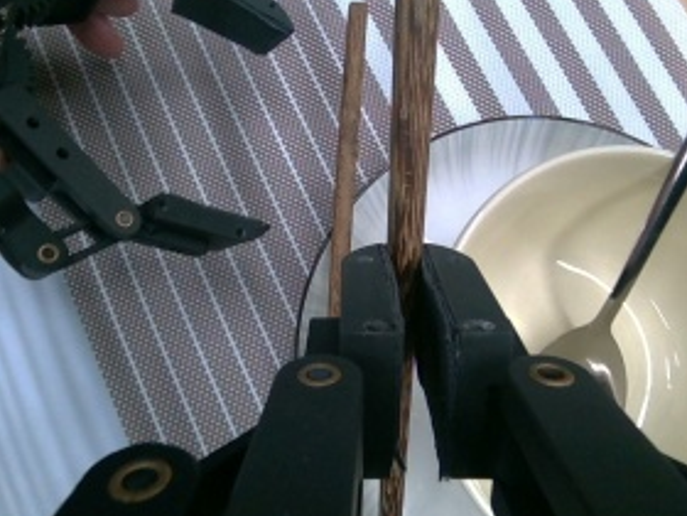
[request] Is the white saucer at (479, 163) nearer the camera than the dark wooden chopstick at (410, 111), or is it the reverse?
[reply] the dark wooden chopstick
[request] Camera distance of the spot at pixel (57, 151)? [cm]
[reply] about 14.7 centimeters
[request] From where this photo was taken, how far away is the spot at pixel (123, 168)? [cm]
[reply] about 22.5 centimeters
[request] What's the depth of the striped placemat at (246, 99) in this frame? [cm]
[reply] about 23.2 centimeters
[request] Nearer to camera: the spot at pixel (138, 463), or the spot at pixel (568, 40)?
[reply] the spot at pixel (138, 463)
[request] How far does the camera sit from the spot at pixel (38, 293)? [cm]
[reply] about 21.5 centimeters
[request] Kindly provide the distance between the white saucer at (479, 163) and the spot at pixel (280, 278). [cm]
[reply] about 9.2 centimeters
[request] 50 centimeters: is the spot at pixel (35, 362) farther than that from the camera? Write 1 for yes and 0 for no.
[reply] 0
